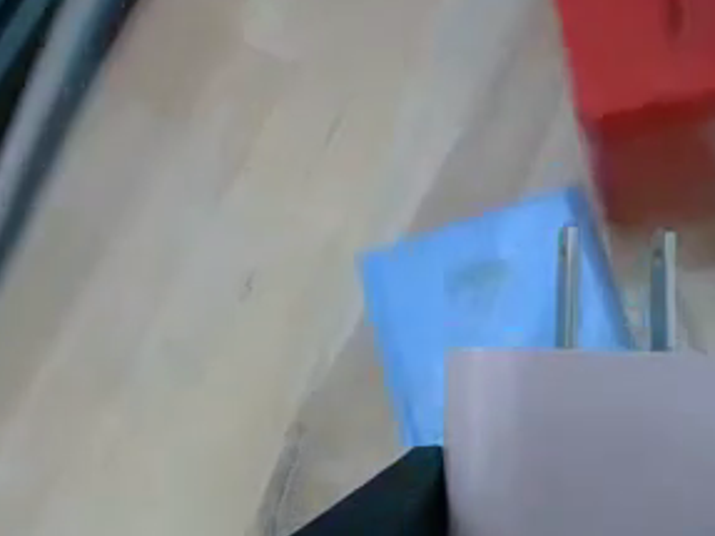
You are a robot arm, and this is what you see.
the blue block at (x=477, y=290) range from camera: 14 centimeters.
depth at point (x=683, y=395): 8 centimeters.
nearer item, the pale lilac plug block at (x=621, y=522) vs point (x=521, y=183): The pale lilac plug block at (x=621, y=522).
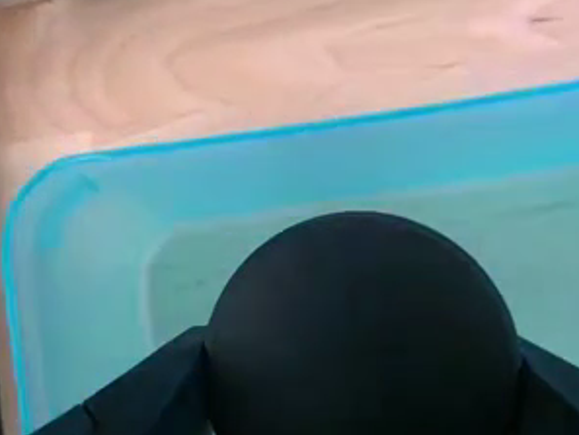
point (x=416, y=414) range from camera: 8 centimeters.
depth at point (x=53, y=277): 20 centimeters.
nearer item, point (x=408, y=190) vs point (x=369, y=340): Point (x=369, y=340).
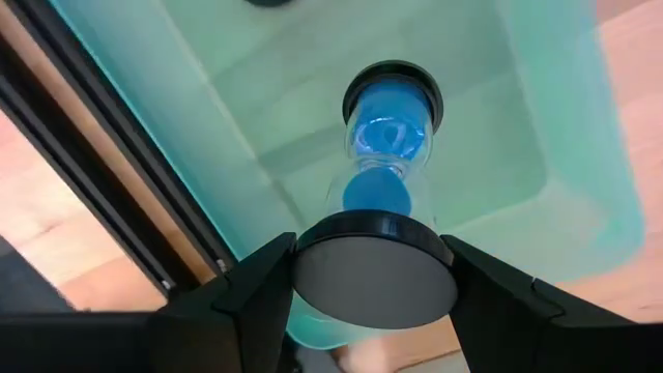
the blue-sand hourglass at (x=378, y=197) range from camera: 10 centimeters.
depth at point (x=50, y=57): 20 centimeters.
nearer item, point (x=247, y=19) vs point (x=488, y=274): Point (x=488, y=274).
